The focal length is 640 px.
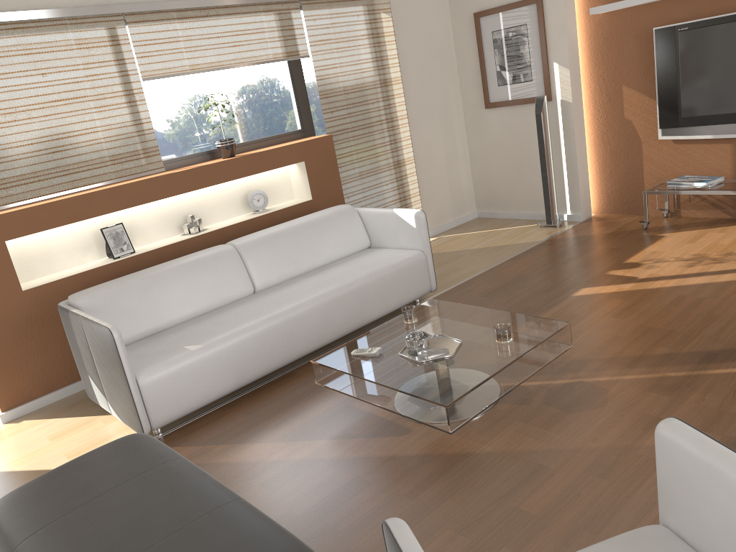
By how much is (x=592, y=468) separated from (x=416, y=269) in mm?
2161

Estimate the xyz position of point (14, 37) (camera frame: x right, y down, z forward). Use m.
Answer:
(-2.09, -1.41, 3.77)

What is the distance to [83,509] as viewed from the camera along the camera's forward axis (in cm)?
217

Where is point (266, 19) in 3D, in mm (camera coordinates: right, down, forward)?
(-776, -1954, 4862)

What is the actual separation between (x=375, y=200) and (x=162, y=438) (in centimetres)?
312

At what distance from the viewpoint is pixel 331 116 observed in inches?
211

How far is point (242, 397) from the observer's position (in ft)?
11.8

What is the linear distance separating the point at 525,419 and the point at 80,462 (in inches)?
73.7

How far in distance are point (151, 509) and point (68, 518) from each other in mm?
296

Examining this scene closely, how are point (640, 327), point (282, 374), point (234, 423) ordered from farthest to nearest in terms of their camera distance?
point (282, 374), point (640, 327), point (234, 423)

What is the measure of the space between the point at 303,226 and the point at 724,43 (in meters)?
3.38

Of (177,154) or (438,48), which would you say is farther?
(438,48)

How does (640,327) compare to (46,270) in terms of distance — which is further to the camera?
(46,270)

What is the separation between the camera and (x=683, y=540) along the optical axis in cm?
154

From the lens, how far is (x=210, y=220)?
4909mm

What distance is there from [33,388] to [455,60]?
15.5 feet

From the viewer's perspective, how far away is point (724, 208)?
4805 millimetres

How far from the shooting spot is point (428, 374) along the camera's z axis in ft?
9.14

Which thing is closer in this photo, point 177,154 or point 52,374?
point 52,374

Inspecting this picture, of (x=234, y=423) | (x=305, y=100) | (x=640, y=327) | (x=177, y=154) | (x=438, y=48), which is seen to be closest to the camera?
(x=234, y=423)

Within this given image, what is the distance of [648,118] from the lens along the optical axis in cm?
537

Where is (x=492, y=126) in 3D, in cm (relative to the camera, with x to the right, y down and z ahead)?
(123, -147, 626)

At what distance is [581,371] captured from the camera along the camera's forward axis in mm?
3184
